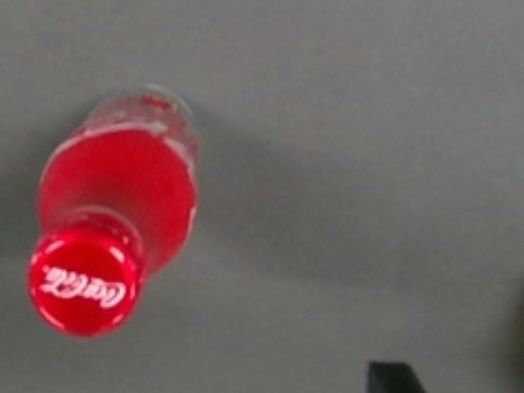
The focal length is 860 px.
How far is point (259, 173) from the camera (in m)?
0.394
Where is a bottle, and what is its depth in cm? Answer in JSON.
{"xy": [118, 195], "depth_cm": 25.7}
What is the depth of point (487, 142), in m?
0.390
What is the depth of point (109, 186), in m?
0.260
